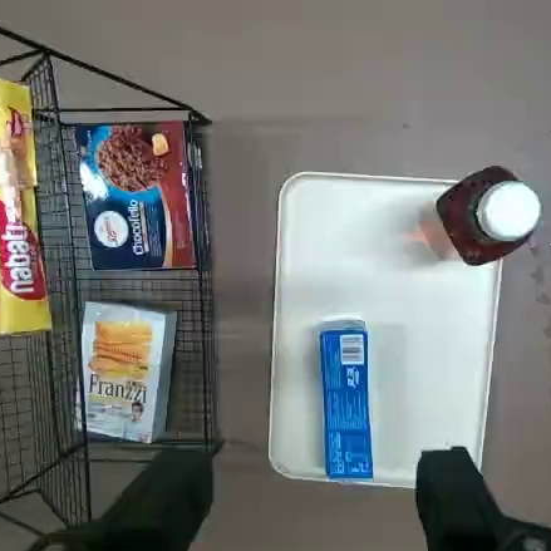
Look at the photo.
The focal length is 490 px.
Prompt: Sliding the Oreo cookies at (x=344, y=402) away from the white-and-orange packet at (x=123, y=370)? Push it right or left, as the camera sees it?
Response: Right.

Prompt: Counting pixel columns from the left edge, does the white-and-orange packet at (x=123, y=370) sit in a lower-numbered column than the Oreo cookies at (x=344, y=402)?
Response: Yes.

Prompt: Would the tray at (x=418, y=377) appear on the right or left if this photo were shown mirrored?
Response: Left.

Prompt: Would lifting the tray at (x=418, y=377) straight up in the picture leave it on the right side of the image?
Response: Yes.

